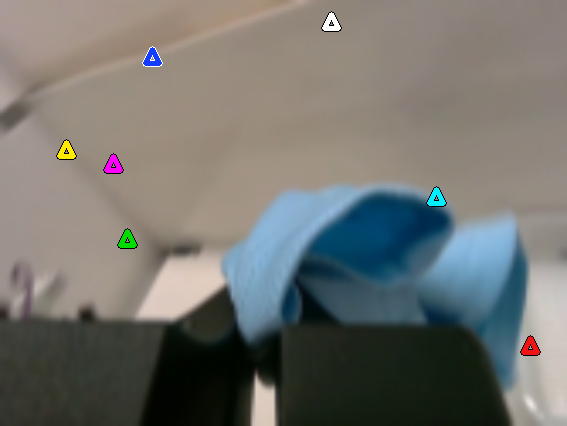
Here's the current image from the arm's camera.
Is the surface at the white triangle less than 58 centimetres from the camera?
Yes

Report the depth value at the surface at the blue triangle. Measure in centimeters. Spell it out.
Fifty-seven centimetres

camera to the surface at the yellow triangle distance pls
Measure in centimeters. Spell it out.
Eighty-four centimetres

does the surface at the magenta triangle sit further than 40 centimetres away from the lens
Yes

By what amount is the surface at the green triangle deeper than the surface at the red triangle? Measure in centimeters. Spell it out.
Forty-three centimetres

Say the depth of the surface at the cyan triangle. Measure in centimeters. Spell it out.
Sixty-five centimetres

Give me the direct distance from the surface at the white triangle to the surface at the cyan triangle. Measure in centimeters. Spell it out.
Thirty-seven centimetres

